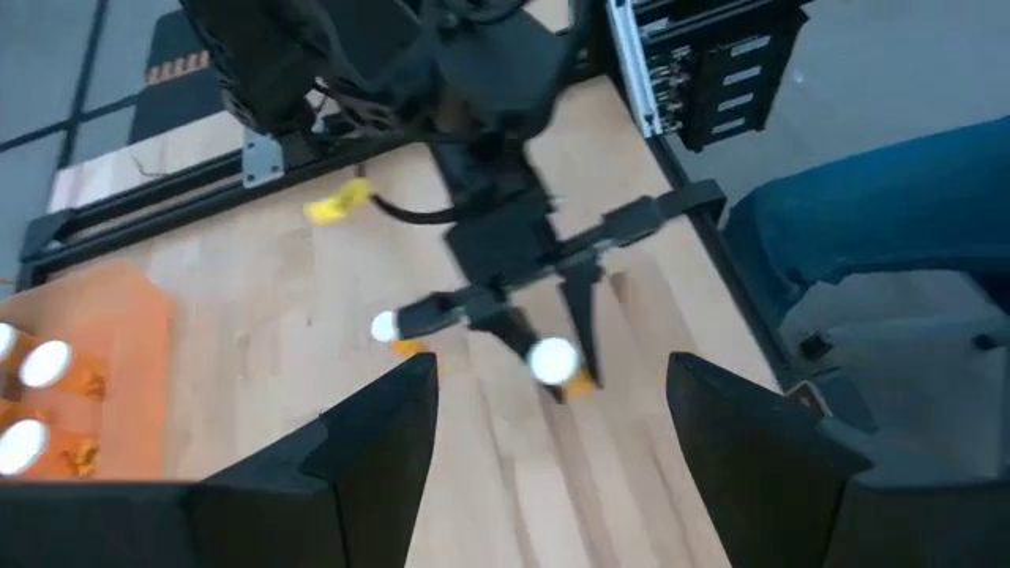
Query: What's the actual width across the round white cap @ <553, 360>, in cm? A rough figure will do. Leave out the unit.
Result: 3
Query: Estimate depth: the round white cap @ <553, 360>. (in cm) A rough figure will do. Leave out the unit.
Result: 28
